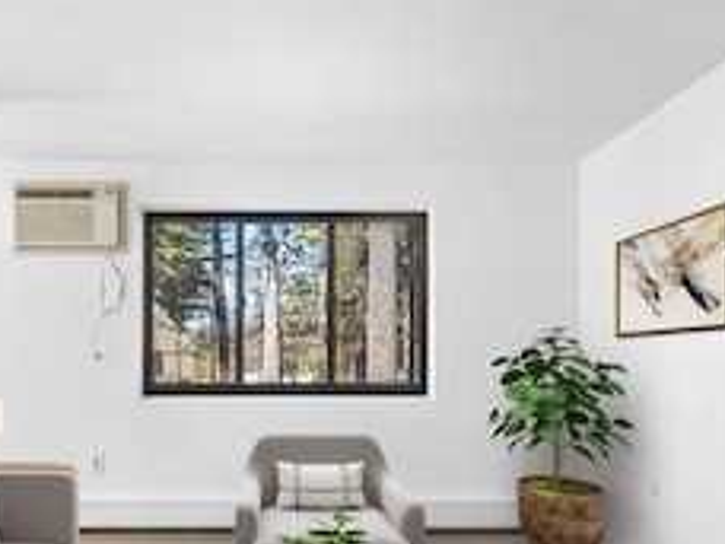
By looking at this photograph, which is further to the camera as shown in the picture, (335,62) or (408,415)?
(408,415)

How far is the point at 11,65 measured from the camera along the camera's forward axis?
4.63 meters

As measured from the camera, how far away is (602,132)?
6.21m

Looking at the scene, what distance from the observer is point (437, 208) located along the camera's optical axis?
6979 mm

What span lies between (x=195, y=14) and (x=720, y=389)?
3035 mm

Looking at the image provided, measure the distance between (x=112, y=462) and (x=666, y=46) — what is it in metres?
4.35

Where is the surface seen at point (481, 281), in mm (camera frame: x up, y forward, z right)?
(-87, 6969, 820)

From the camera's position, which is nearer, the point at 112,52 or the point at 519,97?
the point at 112,52

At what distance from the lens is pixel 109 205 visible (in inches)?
259

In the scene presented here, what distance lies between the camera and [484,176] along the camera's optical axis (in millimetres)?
7041

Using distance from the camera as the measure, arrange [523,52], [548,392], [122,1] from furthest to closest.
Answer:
[548,392] > [523,52] > [122,1]

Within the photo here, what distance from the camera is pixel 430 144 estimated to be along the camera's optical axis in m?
6.44

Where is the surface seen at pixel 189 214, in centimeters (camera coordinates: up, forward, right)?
(39, 681, -124)

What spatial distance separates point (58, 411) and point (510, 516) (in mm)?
3253

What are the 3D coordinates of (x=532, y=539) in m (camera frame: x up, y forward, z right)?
(-1.66, 5.94, 1.03)

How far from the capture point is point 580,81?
202 inches

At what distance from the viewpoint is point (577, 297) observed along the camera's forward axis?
23.1ft

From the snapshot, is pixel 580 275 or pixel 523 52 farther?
pixel 580 275

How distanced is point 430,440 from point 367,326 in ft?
3.05

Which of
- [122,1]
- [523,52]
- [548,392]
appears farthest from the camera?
[548,392]

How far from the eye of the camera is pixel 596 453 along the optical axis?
651 centimetres

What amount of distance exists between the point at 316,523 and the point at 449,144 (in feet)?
9.29

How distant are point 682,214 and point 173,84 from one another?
9.04 ft
